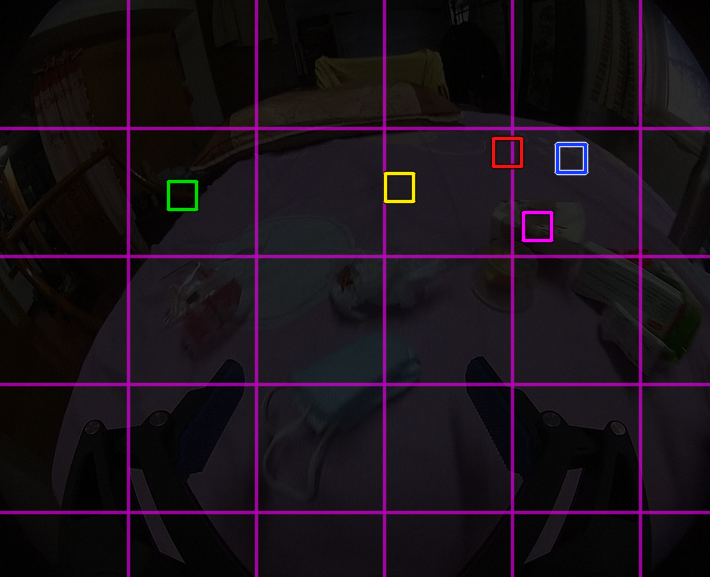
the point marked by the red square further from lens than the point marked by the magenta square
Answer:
Yes.
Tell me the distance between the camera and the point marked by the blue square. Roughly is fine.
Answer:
38 cm.
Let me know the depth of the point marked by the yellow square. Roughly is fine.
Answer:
32 cm.
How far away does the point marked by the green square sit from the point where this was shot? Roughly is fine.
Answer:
74 cm.
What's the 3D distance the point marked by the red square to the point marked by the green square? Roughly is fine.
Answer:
92 cm.
